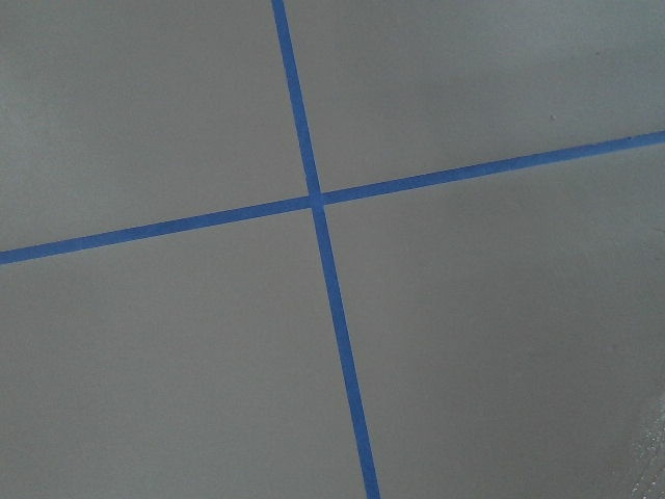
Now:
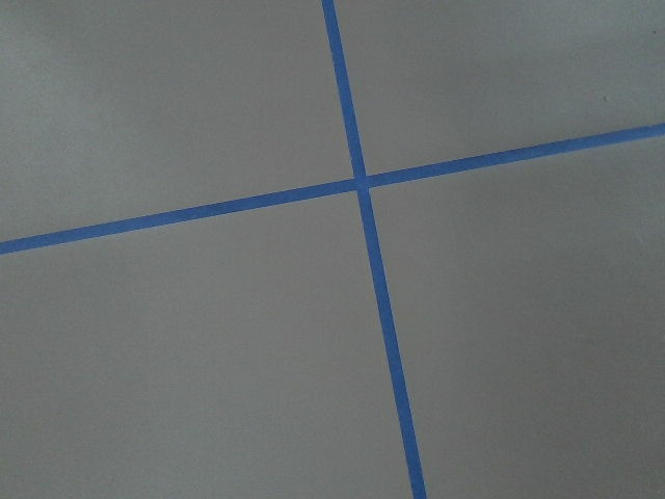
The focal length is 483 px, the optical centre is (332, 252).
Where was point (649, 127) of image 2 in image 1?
[594, 145]
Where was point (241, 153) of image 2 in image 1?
[194, 170]
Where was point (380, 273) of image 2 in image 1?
[336, 290]
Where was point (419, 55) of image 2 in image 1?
[372, 73]
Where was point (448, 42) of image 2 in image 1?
[401, 60]
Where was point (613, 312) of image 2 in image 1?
[560, 325]
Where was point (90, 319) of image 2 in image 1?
[39, 342]
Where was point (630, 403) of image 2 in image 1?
[577, 413]
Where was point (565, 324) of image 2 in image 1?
[515, 338]
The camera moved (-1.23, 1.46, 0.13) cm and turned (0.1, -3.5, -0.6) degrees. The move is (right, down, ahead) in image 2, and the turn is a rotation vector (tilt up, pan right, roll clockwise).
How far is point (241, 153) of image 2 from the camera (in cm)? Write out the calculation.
In image 1: (194, 170)
Lens distortion: small
Without the rotation = (194, 170) rotated by (-0.1, 3.5, 0.6) degrees = (226, 171)
Parallax in y = 171 - 153 = 18 px
Pixels from centre = 171 - 252 = -81 px
Depth = (focal length × move down - pixels from centre × move ahead) / parallax = (483 × 1.46 - (-81) × 0.13) / 18 = (705.18 - (-10.53)) / 18 = 715.71 / 18 = 39.8 cm
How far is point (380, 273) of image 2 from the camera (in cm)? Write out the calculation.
In image 1: (336, 290)
Lens distortion: small
Without the rotation = (336, 290) rotated by (-0.1, 3.5, 0.6) degrees = (365, 291)
Parallax in y = 291 - 273 = 18 px
Pixels from centre = 291 - 252 = 39 px
Depth = (focal length × move down - pixels from centre × move ahead) / parallax = (483 × 1.46 - 39 × 0.13) / 18 = (705.18 - 5.07) / 18 = 700.11 / 18 = 38.9 cm
